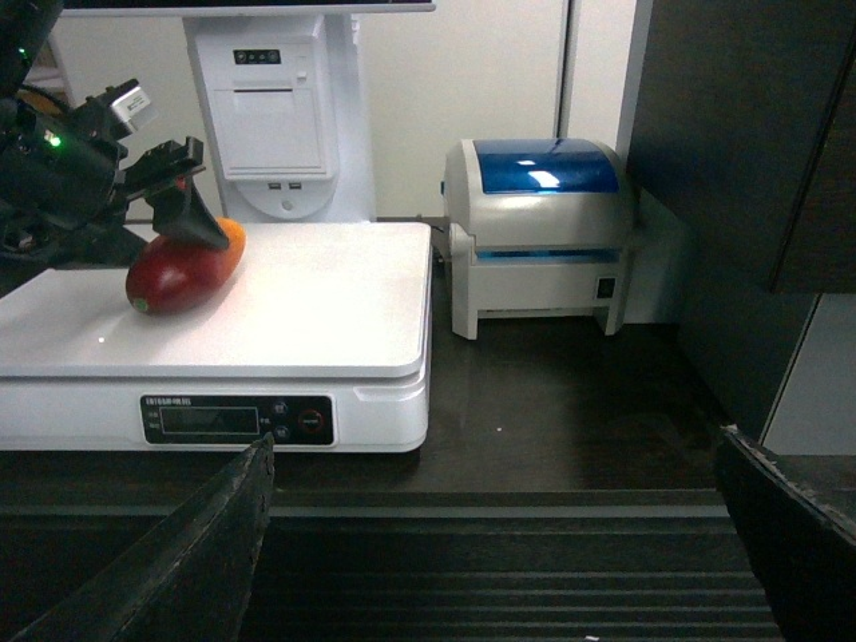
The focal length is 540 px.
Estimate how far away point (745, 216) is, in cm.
30.1
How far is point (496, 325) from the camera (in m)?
0.573
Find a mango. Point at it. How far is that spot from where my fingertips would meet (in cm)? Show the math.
Where the fingertips would meet: pixel (485, 453), depth: about 10.1 cm
Mango: pixel (186, 270), depth: about 38.8 cm
Forward = object depth - fingertip depth = 38.8 - 10.1 = 28.7 cm
Right of the fingertips: about -19.0 cm
Down from the fingertips: about -6.7 cm
Straight-line distance = sqrt(forward^2 + right^2 + down^2) = sqrt(28.7^2 + (-19.0)^2 + (-6.7)^2) = 35.1 cm
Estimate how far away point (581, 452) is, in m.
0.416
